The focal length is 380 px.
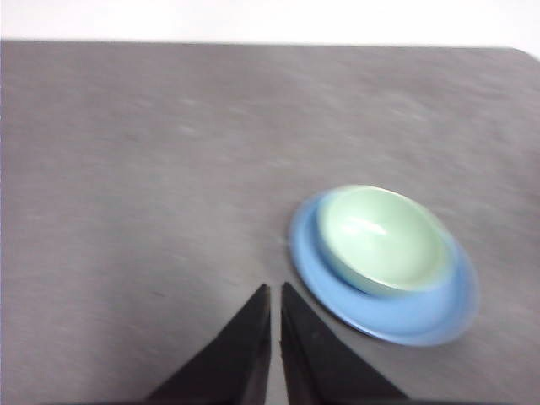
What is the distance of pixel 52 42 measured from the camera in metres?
0.663

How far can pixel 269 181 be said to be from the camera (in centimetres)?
52.0

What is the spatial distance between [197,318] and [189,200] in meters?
0.157

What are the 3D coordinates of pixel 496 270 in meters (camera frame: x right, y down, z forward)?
(0.272, 0.083, 0.476)

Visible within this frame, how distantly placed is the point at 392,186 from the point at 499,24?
2.411 feet

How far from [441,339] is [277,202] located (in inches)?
9.52

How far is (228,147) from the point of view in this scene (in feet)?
1.821

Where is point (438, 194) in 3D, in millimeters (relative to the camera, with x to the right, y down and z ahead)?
(237, -13, 563)

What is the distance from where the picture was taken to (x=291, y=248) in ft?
1.463

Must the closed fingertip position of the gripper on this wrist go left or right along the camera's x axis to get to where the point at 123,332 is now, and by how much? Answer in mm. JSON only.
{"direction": "left", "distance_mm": 139}

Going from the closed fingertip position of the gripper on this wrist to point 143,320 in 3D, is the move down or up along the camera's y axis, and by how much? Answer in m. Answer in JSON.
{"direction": "down", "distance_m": 0.080}

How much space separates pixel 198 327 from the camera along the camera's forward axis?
1.188 ft

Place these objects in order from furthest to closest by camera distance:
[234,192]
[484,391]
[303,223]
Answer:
[234,192] → [303,223] → [484,391]

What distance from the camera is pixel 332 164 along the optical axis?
56.9cm

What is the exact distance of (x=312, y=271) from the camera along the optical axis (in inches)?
16.64

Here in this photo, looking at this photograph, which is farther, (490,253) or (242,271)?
(490,253)

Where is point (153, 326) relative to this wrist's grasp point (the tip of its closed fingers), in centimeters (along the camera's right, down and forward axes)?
(-11.4, 8.4, 23.3)

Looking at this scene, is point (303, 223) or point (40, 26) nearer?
point (303, 223)

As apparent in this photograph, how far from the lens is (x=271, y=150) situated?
1.862 feet

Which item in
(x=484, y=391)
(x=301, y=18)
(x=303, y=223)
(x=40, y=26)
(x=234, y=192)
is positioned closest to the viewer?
(x=484, y=391)

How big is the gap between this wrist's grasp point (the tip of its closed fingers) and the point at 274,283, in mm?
292

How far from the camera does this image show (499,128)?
73.2 cm

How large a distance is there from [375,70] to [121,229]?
62.7 centimetres

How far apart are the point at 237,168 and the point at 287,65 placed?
333 mm

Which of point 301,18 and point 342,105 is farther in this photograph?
point 301,18

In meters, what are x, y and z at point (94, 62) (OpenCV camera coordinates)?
(-0.306, -0.237, 0.646)

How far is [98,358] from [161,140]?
0.306 metres
